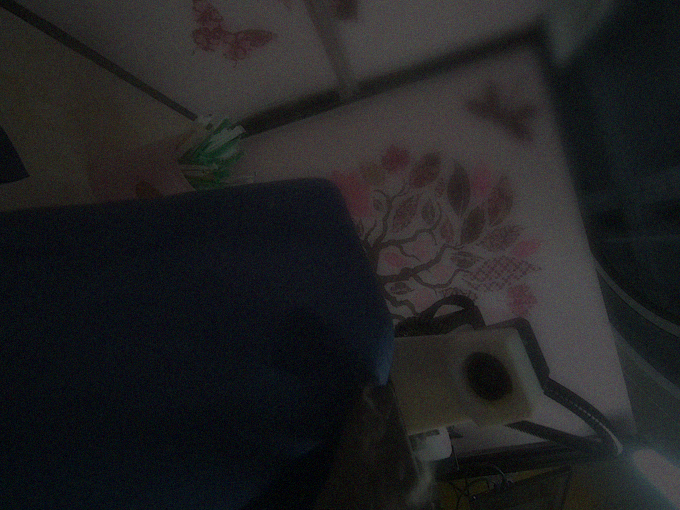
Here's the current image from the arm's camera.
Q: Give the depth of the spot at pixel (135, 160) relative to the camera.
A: 48.1cm.
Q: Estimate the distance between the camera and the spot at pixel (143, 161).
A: 47.6cm.
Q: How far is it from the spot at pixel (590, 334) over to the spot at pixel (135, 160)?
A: 105.5cm.
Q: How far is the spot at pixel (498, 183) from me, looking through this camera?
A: 74.4cm.
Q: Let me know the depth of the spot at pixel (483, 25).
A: 66.8cm.
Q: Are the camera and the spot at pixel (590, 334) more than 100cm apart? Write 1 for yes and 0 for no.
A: 0
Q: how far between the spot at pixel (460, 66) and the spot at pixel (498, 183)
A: 33.0cm.
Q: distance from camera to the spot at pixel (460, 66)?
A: 75.6cm.
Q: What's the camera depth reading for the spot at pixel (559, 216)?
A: 70.6cm.
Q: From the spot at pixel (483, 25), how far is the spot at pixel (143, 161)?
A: 80.6cm.
